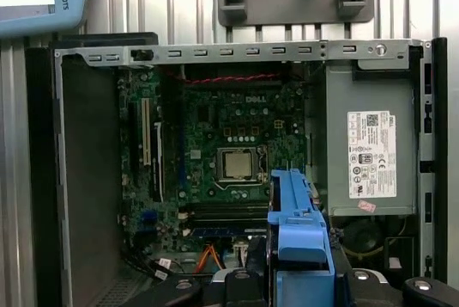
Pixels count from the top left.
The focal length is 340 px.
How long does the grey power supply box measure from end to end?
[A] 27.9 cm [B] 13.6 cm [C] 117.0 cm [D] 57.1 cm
[B]
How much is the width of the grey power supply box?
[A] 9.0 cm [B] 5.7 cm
[A]
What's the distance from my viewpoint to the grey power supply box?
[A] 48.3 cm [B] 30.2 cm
[B]
